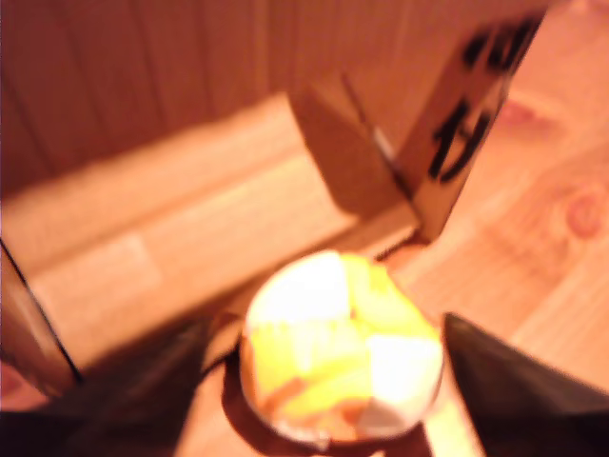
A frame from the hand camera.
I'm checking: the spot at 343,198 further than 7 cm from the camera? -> yes
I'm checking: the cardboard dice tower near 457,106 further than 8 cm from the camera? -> yes
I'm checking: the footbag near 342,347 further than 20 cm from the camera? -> no
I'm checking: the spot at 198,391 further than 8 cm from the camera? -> yes
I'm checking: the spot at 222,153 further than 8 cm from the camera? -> yes
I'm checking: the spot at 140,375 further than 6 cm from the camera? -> yes
